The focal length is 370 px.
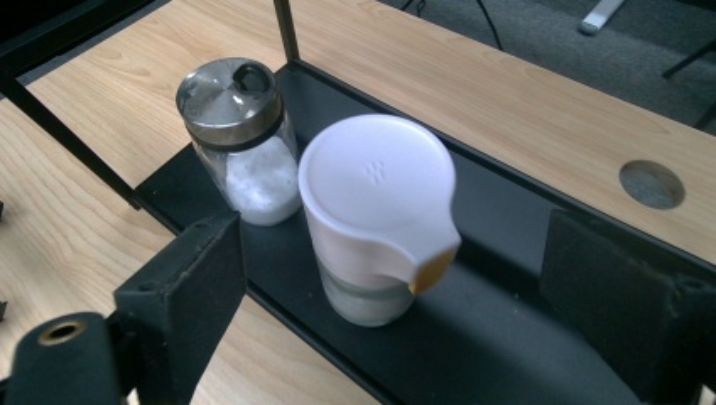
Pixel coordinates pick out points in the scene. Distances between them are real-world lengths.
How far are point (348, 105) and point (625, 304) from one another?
29.6 cm

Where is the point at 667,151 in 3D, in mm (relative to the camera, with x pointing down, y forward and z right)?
(-47, 320, 274)

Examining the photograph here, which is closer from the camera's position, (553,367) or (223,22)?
(553,367)

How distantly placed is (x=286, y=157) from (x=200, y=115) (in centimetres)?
5.9

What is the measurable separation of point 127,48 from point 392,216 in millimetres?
426

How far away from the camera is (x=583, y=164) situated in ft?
1.03

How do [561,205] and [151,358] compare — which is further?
[561,205]

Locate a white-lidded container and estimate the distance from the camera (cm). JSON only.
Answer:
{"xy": [377, 203], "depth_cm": 13.3}

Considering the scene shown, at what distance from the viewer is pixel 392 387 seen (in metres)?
0.22

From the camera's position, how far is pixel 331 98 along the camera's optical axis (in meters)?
0.34

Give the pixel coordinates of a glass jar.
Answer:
(240, 144)

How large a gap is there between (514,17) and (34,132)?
5.267 ft

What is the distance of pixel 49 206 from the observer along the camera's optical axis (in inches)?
11.90

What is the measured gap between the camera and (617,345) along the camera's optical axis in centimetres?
7.3

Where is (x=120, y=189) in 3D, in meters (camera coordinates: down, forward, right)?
(-0.011, 0.275, -0.178)

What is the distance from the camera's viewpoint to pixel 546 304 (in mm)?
241

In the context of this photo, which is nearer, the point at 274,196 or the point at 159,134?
the point at 274,196

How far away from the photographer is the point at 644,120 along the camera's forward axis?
0.34 metres

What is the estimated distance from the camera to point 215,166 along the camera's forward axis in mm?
214
